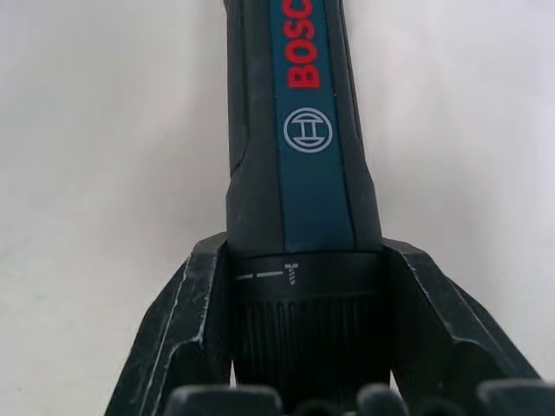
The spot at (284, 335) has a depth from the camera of 7.4 cm.
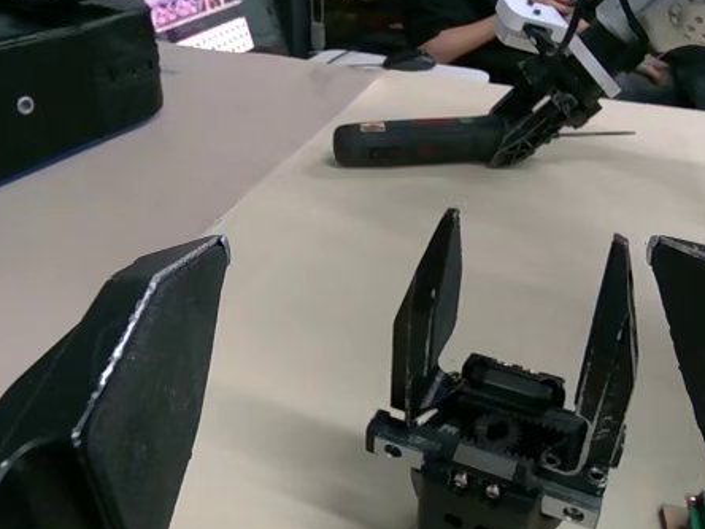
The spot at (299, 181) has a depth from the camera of 48.9 cm.
